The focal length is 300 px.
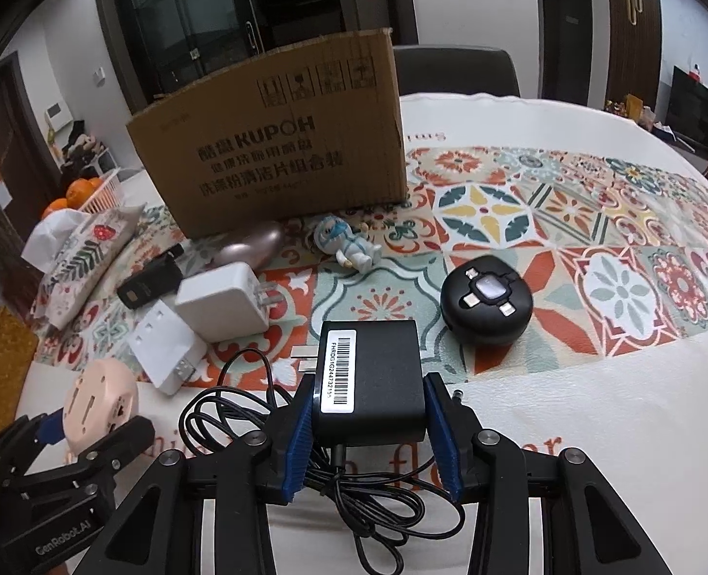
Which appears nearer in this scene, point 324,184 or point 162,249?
point 324,184

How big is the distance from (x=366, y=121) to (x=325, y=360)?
16.9 cm

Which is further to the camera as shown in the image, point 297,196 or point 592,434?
point 297,196

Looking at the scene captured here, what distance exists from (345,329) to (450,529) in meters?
0.10

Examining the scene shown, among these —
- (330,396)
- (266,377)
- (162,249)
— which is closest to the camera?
(330,396)

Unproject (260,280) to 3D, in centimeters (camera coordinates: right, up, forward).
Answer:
(-7.2, 0.6, 22.4)

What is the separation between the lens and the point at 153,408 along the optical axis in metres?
0.17

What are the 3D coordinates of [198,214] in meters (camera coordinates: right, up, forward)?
(-0.150, 0.072, 0.255)

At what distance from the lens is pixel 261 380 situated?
0.549 feet

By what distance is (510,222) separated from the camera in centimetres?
21.8

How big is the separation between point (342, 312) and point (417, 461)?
0.10 m

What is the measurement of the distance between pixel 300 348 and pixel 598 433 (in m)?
0.18

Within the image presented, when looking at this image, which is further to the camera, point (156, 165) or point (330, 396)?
point (156, 165)

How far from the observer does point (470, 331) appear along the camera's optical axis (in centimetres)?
14.3

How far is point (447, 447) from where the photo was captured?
7.1cm

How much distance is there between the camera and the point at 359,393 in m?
0.10

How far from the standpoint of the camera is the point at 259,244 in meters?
0.21

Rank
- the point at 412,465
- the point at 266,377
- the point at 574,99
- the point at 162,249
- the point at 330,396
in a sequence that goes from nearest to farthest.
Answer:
1. the point at 330,396
2. the point at 412,465
3. the point at 266,377
4. the point at 162,249
5. the point at 574,99

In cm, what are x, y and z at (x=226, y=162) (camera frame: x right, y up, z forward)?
(-10.5, 10.3, 21.4)

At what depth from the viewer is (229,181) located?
0.751ft

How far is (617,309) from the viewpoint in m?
0.15

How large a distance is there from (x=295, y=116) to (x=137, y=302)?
22.0 cm

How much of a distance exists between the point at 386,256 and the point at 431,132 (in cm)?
25.4
